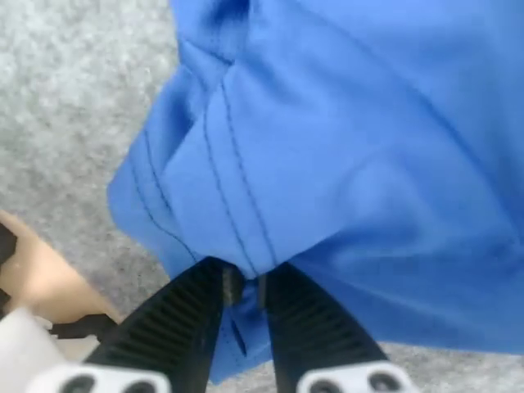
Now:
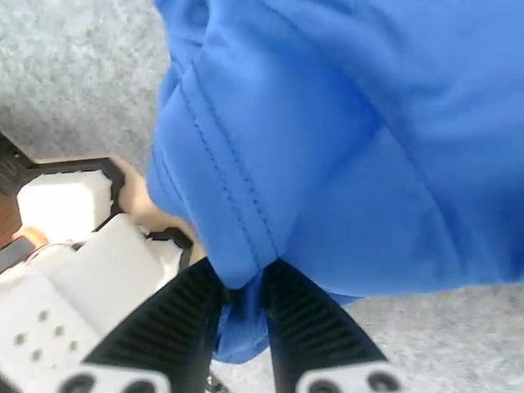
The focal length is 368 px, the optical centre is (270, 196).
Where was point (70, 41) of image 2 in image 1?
out of view
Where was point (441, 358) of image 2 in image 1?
out of view
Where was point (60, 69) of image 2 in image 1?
out of view
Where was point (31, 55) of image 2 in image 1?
out of view
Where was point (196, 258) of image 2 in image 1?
hidden
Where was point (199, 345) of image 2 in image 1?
on the gripper
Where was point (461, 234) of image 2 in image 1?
out of view
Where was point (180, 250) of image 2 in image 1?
hidden
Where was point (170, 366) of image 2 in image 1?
on the gripper
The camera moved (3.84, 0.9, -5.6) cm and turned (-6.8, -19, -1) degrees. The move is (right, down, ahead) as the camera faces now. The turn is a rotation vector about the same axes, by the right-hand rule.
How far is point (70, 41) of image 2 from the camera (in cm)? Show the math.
In image 1: out of view, so can't triangulate
Depth by eye ≈ 16.8 cm
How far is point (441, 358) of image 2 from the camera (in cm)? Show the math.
In image 1: out of view, so can't triangulate
Depth by eye ≈ 20.1 cm
